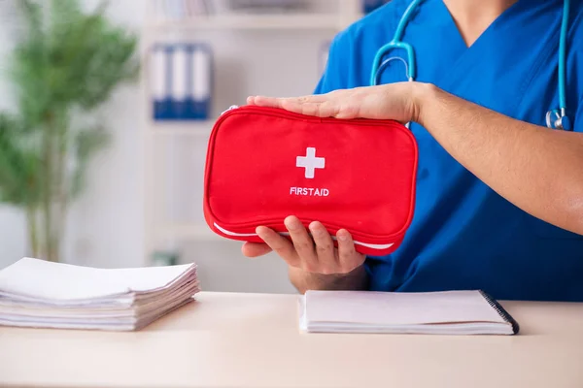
- What is the depth value of the white binder on shelf located at (182,80) in m? No need to be exact. Return JSON.
- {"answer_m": 3.8}
